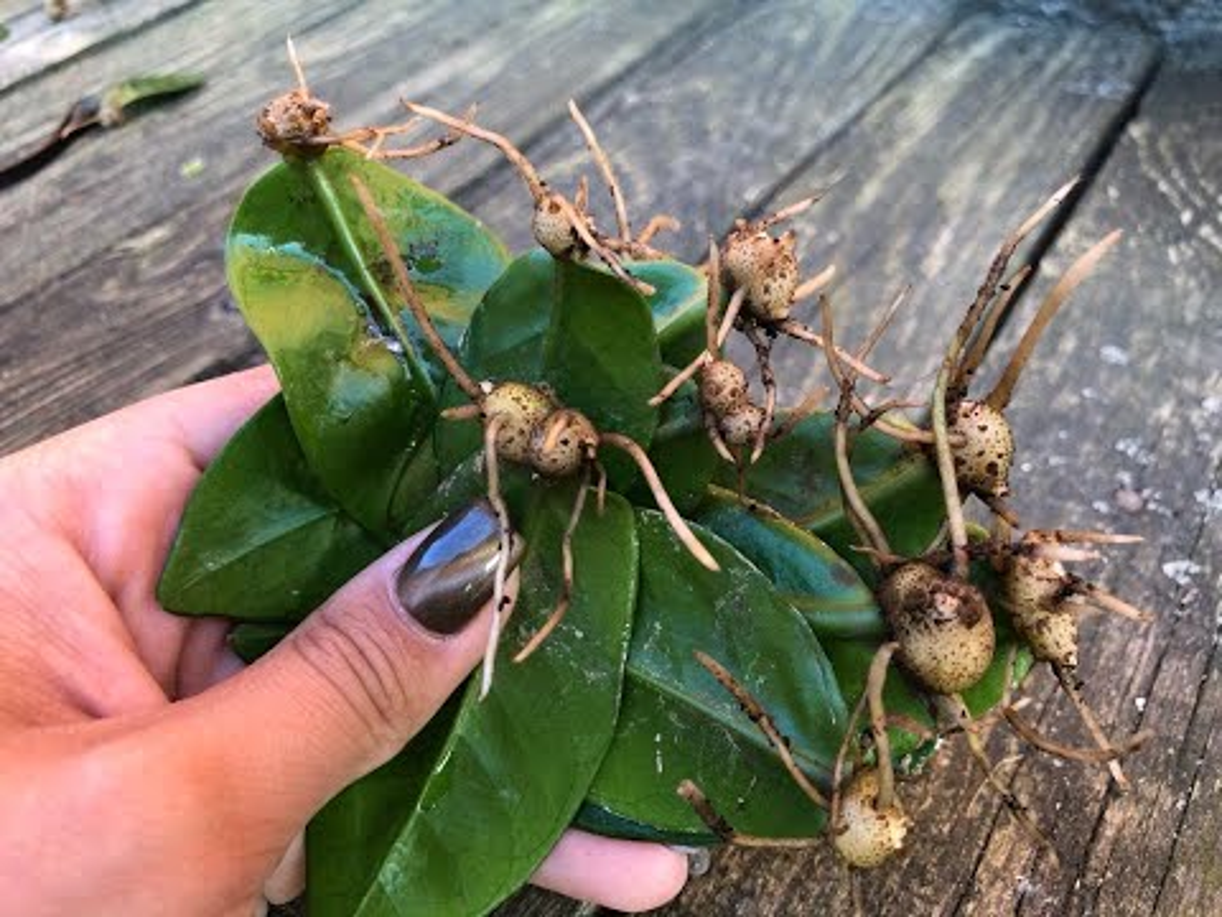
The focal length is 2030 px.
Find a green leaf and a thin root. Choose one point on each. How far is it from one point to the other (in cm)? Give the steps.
Green leaf: pixel (350, 309), depth ≈ 32.0 cm
Thin root: pixel (500, 559), depth ≈ 29.2 cm
Difference in the image plane ≈ 4.6 cm
Depth difference = 32.0 − 29.2 = 2.8 cm
Total distance = √(difference in the image plane² + depth difference²) = √(4.6² + 2.8²) = 5.4 cm
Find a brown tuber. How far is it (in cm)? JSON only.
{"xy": [938, 627], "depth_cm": 27.8}
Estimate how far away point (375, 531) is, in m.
0.327
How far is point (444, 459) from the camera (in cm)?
32.1
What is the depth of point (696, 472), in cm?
31.4
